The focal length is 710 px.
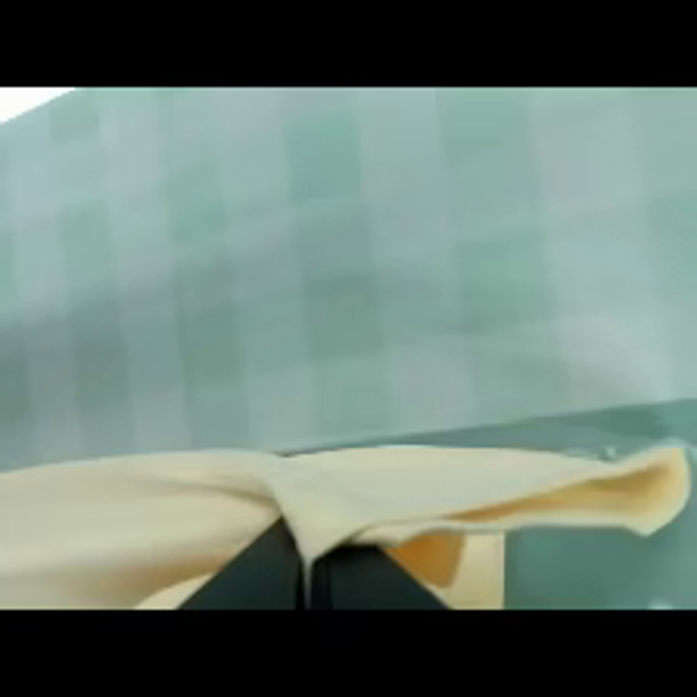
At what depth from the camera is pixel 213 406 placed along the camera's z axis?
0.39 metres

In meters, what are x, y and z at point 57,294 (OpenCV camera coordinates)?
(-0.151, -0.058, 0.440)

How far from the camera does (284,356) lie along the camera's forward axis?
1.211 ft

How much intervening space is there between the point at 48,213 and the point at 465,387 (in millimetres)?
280

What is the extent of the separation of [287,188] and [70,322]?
0.16m

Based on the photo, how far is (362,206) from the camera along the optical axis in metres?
0.35

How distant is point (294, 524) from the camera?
178mm

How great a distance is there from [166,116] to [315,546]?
0.31 m

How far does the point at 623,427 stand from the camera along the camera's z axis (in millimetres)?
296

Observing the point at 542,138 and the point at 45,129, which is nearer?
the point at 542,138

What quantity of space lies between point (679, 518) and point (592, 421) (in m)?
0.05

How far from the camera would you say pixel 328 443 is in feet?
1.17

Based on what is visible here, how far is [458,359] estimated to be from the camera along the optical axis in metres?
0.33

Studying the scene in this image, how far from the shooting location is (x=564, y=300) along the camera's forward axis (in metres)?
0.31

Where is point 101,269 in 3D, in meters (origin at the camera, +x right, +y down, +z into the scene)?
(-0.120, -0.070, 0.424)

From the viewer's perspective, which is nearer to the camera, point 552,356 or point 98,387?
point 552,356

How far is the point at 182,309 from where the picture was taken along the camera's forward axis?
399 millimetres

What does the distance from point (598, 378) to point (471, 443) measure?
6.1cm

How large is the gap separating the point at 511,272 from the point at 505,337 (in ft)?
0.10

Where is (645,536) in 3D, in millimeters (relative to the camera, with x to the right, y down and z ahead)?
(137, 60, 286)
